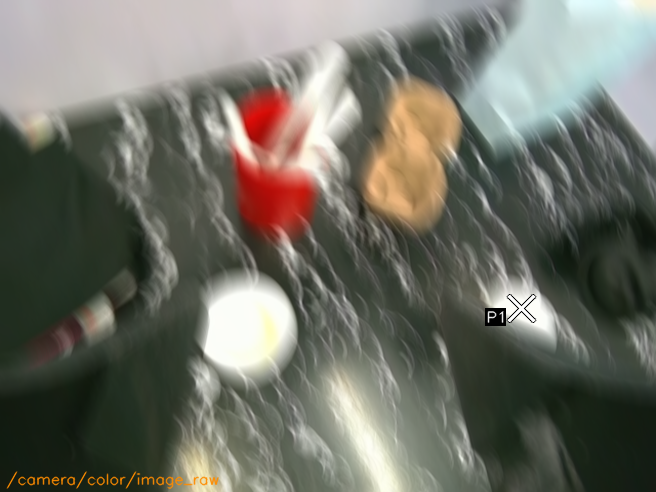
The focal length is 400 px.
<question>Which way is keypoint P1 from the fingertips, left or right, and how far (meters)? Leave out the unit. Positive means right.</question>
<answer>0.231</answer>
